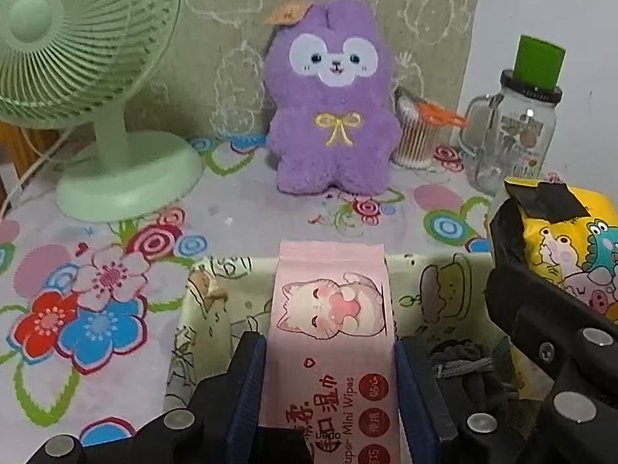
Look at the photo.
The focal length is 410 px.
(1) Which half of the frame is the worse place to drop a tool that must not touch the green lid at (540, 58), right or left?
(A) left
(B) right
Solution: B
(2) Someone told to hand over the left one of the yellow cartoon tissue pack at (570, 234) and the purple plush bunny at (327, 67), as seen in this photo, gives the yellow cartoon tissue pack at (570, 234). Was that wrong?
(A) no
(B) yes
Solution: B
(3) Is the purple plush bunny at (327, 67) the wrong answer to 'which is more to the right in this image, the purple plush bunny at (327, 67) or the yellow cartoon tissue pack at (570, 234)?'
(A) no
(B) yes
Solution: B
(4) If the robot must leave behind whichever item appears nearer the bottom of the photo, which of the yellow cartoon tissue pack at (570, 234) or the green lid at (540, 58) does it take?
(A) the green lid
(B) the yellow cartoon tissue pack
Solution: A
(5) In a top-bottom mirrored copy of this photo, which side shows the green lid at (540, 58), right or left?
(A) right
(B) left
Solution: A
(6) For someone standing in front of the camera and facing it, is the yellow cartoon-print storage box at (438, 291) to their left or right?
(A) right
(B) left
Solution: B
